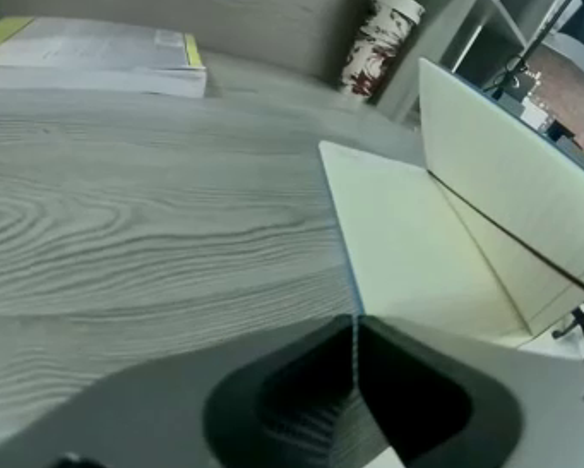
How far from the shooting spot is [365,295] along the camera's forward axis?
138mm

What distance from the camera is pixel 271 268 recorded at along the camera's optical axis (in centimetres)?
13.2

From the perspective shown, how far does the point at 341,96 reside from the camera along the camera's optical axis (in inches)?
14.78

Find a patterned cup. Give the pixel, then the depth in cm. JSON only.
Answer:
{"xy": [386, 45], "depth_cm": 30.5}

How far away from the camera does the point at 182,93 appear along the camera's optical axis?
0.209 m

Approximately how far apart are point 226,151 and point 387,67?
1.089ft

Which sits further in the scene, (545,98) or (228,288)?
(545,98)

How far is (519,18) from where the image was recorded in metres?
0.286

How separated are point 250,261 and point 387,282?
80 millimetres

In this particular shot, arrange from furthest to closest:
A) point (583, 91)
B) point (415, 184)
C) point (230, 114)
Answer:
point (583, 91), point (415, 184), point (230, 114)

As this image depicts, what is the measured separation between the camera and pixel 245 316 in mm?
112

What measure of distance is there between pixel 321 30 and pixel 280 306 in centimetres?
42.1

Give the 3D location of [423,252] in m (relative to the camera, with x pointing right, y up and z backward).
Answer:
(0.096, -0.017, -0.176)

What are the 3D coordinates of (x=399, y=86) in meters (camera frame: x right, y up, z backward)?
(0.173, 0.246, -0.358)

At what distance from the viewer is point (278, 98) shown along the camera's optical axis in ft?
0.915

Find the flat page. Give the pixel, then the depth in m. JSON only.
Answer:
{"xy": [405, 249], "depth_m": 0.172}

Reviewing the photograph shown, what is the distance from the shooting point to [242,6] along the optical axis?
28.2cm

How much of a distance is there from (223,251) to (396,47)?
395mm

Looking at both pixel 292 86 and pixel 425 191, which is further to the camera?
pixel 292 86
